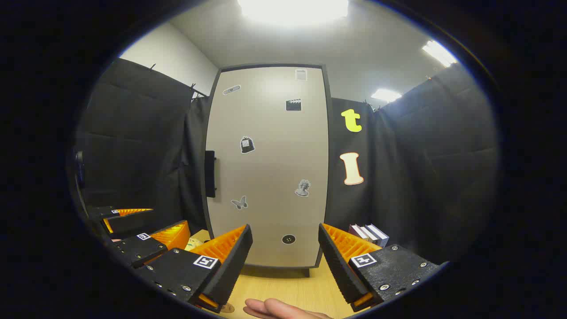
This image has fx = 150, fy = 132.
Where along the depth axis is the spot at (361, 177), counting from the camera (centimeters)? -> 79.4 cm
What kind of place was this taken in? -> It is an indoor space with black curtains around it and bright ceiling lights.
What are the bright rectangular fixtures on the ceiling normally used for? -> Lighting the room
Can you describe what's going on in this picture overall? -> A wide, rounded view shows a tall pale panel with a dark edge and several small stickers on it, with black curtains on either side. A yellow letter and a pale letter with an orange edge hang on the dark fabric to the right. Black and orange gripper parts reach in from below, and some human fingers show at the bottom edge.
